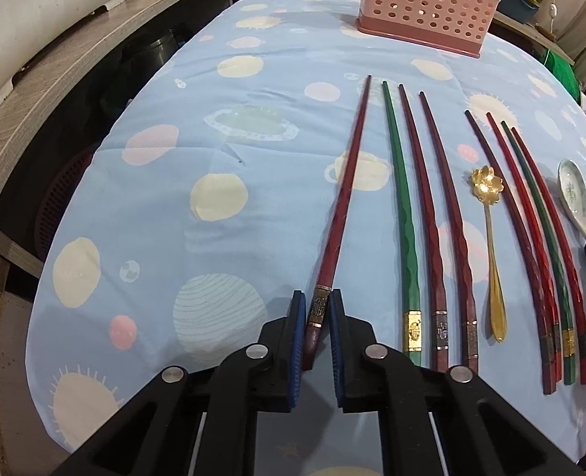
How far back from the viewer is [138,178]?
16.6cm

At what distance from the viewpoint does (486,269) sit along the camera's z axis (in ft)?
0.438

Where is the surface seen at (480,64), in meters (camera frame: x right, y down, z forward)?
(0.249, -0.235, 0.255)

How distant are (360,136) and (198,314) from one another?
0.151 m

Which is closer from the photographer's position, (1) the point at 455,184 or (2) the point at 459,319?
(2) the point at 459,319

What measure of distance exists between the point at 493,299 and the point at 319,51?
0.894ft

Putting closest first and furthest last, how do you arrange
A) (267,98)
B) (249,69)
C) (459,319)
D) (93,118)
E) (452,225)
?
(459,319) < (452,225) < (267,98) < (249,69) < (93,118)

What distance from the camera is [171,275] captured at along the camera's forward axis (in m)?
0.137

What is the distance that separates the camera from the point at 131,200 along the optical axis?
0.158 m

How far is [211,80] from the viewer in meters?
0.216

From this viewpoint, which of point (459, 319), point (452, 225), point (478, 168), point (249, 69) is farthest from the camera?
point (249, 69)

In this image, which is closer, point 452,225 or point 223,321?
point 223,321

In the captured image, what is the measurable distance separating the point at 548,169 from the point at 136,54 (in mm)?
682

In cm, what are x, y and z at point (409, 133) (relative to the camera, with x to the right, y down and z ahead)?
(8.5, -7.7, 18.2)

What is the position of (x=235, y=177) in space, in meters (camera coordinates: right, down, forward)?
(-0.035, -0.036, 0.164)

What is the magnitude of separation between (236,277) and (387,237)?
8.2 cm

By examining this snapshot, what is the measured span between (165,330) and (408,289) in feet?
0.406

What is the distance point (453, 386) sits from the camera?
5.4cm

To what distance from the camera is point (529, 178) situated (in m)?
0.163

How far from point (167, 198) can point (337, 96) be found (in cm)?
15.0

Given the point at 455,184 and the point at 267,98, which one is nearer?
the point at 455,184

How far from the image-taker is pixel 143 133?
0.187 meters

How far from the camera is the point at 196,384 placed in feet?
0.216
